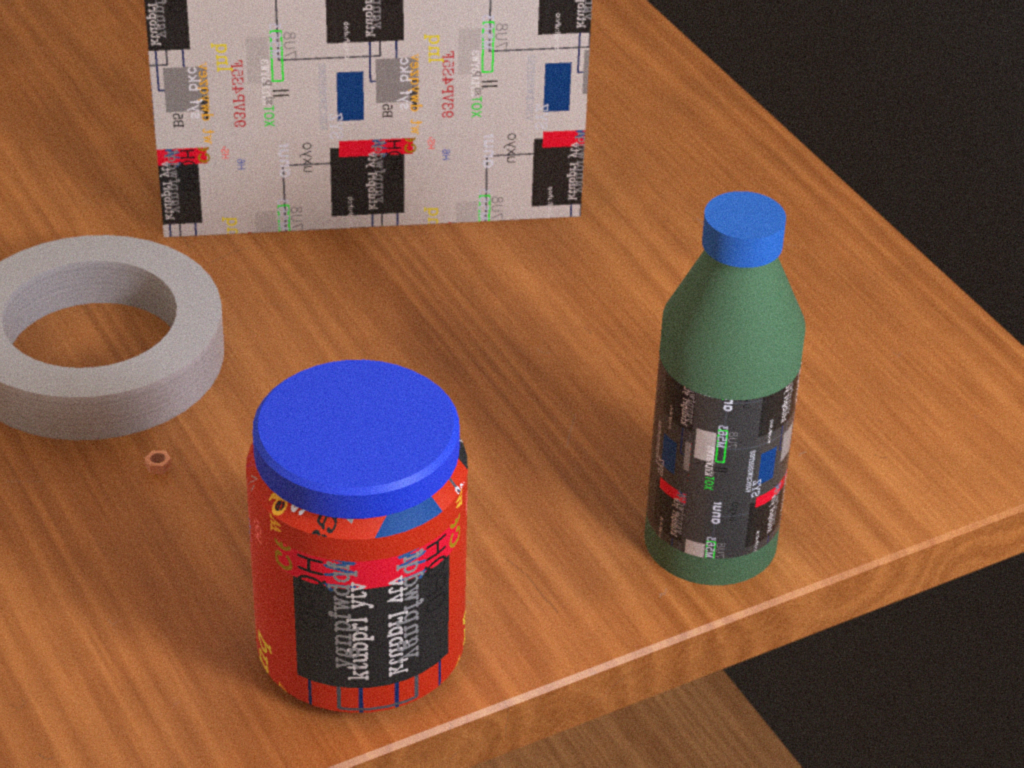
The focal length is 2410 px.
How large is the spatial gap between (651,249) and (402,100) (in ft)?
0.455

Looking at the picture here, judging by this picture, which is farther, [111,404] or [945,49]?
[945,49]

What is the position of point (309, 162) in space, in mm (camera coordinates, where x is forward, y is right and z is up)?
(1122, -94, 103)

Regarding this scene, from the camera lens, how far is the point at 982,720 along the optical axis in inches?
62.07

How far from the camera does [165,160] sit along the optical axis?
1.112 m

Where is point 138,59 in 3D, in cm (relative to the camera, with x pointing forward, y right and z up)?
(125.9, -19.5, 16.9)

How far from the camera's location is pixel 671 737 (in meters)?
1.854

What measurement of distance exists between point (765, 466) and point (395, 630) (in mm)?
162

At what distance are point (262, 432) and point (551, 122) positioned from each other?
31.8cm

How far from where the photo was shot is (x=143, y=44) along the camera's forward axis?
1271 mm

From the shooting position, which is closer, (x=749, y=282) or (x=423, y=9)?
(x=749, y=282)

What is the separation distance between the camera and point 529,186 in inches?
45.10

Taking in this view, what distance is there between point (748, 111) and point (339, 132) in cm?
23.7

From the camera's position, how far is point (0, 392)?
1.024m

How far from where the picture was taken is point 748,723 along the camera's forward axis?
1868mm

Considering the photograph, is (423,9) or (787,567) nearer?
(787,567)

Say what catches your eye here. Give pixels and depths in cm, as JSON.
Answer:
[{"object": "bottle", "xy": [725, 399], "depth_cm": 90.7}]

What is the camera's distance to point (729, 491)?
36.89 inches
